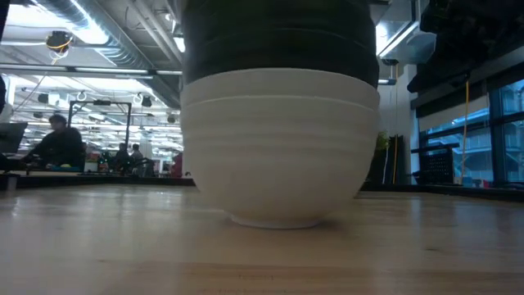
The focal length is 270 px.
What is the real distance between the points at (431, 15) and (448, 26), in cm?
3.0
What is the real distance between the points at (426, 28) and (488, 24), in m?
0.144
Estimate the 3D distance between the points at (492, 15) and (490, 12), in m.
0.003
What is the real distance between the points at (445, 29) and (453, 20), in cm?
2.4
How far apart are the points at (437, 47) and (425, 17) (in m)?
0.064
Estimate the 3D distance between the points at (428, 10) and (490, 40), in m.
0.108
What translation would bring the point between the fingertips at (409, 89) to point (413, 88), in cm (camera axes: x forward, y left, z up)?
-0.8, 0.0, 0.1
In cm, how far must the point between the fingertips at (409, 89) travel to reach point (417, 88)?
1.2
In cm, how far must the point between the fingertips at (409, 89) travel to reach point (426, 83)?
2.3
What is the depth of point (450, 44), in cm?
35.1
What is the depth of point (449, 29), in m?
0.394
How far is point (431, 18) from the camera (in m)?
0.395
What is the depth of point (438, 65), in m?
0.373
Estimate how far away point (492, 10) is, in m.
0.289
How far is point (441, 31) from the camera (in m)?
0.408
